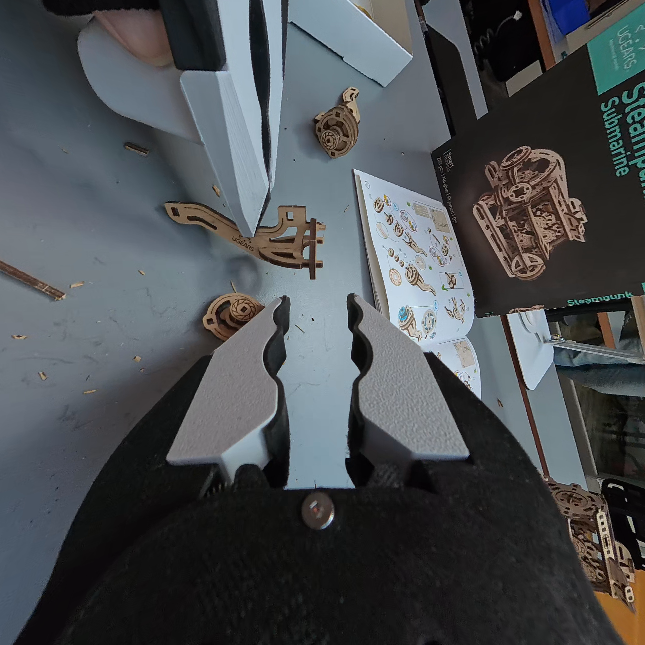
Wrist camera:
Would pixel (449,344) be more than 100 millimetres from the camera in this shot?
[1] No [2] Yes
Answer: 2
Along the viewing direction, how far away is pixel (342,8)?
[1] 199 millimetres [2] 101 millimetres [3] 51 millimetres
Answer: 1
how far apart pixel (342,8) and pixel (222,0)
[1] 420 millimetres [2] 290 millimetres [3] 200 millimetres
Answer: 3
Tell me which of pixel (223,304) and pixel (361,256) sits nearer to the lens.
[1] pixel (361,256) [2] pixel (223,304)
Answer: 2
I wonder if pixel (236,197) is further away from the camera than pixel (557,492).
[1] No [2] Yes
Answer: 1
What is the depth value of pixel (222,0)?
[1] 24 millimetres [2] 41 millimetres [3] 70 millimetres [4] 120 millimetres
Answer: 3
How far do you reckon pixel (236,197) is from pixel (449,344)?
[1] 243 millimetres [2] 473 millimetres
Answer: 1
